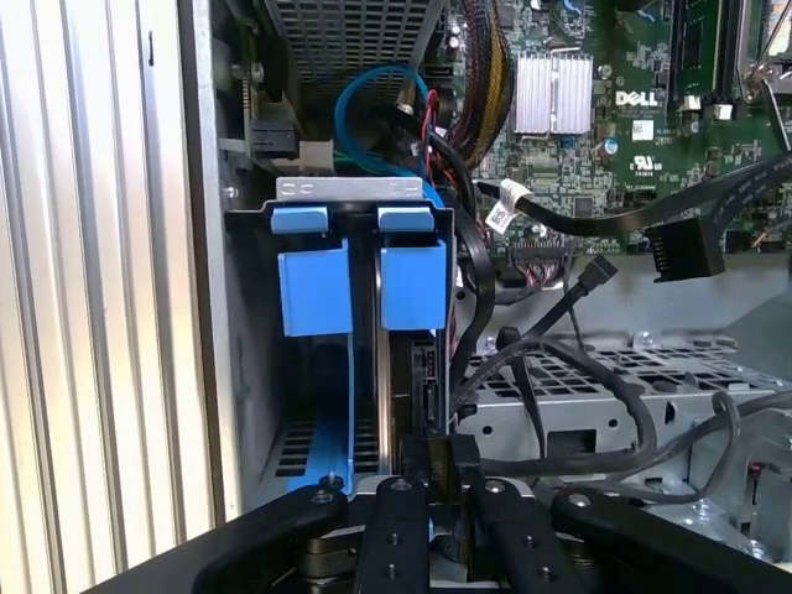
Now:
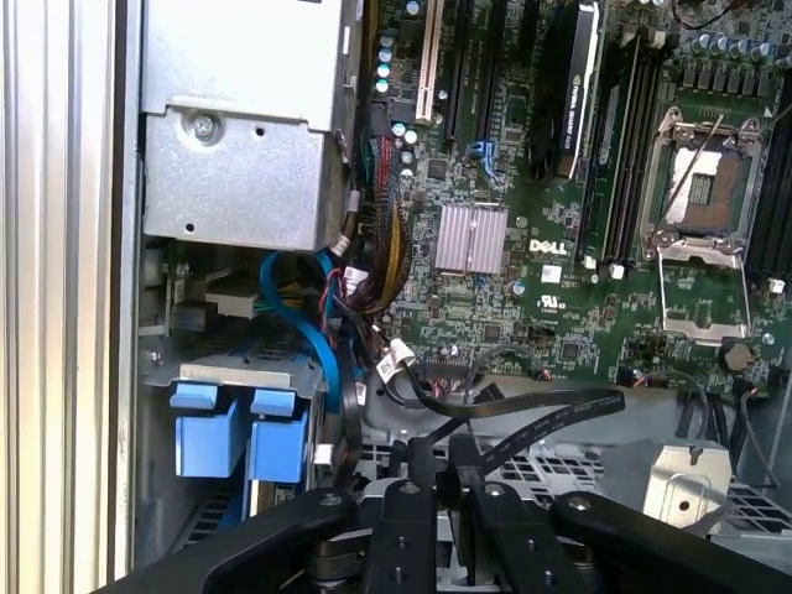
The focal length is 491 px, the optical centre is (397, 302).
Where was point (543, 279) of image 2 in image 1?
[635, 136]
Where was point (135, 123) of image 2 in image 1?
out of view
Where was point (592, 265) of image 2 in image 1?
[696, 105]
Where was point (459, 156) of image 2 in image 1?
[527, 1]
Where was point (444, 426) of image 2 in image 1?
[544, 319]
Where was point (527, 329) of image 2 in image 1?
[623, 197]
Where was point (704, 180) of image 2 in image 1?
out of view
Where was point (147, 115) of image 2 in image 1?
out of view
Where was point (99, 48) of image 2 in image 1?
out of view
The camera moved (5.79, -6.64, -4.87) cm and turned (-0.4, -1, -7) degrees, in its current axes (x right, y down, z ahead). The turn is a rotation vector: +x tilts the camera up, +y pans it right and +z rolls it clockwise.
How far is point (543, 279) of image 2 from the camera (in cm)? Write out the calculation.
Match in image 1: (635, 136)
Lens distortion: small
With the camera's turn undone = (635, 136) rotated by (0.4, 1, 7) degrees = (665, 162)
Shift in x = 665 - 543 = 122 px
Pixels from centre = 665 - 397 = 268 px
Depth = (focal length * move right - pixels from centre * move ahead) / shift = (491 * 5.79 - 268 * (-4.87)) / 122 = (2842.89 - (-1305.16)) / 122 = 4148.05 / 122 = 34.0 cm
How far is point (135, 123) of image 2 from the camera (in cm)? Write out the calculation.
Match in image 1: out of view, so can't triangulate
Estimated depth: about 16.6 cm
